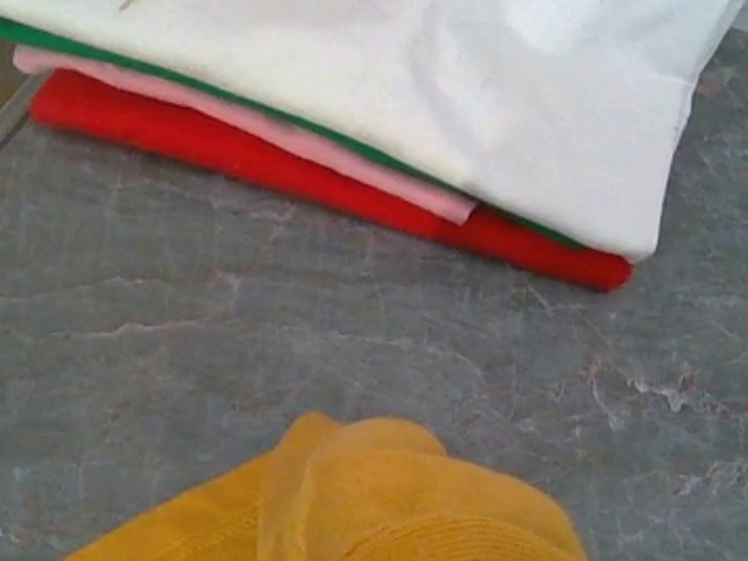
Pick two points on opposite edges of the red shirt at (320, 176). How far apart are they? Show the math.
Real size ≈ 25.8 cm
Edges: (38, 92), (631, 269)
Size in pixels = √((631 - 38)² + (269 - 92)²) = 619 px
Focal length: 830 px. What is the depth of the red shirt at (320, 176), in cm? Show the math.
Distance from the camera = focal length × real size / size in pixels = 830 × 25.8 / 619 = 34.6 cm
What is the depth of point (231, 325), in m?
0.319
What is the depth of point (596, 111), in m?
0.320
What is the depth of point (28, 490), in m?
0.285
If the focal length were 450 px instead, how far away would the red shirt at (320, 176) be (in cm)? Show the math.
Distance from the camera = focal length × real size / size in pixels = 450 × 25.8 / 619 = 18.8 cm
